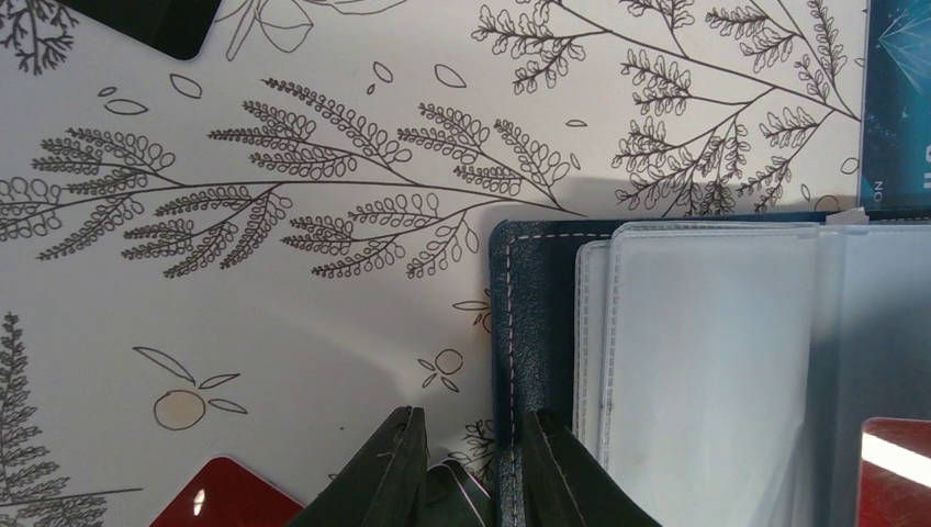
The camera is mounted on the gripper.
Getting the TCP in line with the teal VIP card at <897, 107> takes 0.114 m to the right and 0.056 m up.
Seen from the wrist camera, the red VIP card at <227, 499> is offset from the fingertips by 0.048 m to the left.
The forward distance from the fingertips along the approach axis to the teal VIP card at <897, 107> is 0.063 m.
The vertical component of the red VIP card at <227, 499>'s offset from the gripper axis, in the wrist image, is 0.009 m down.
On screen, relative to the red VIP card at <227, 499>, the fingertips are higher.
